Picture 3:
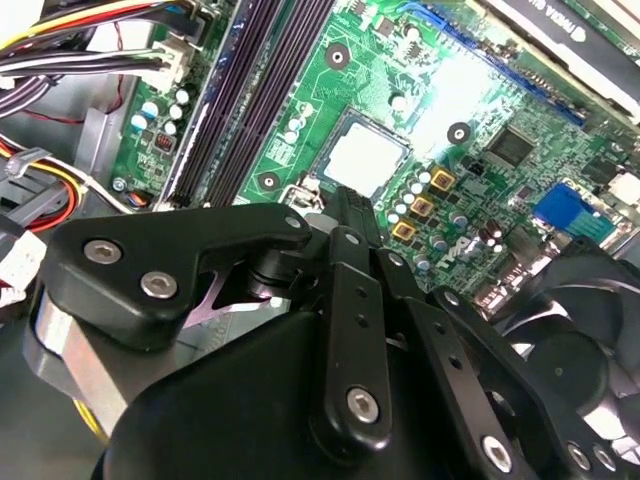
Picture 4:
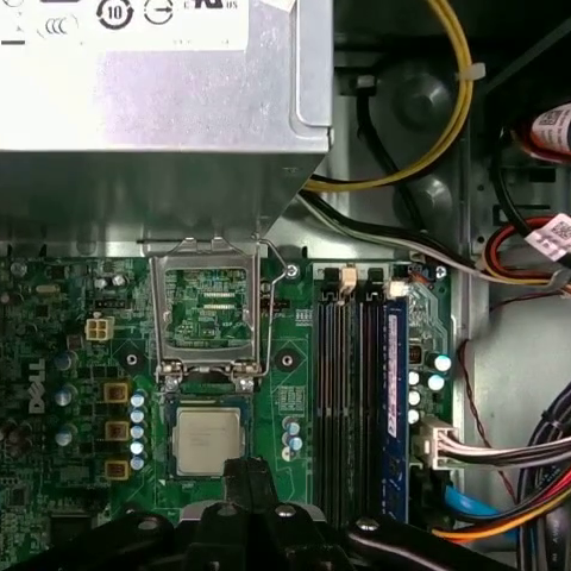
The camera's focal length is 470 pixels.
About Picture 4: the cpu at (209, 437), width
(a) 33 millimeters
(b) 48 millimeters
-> a
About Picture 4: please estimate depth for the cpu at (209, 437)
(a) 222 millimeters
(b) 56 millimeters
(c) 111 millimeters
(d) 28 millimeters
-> a
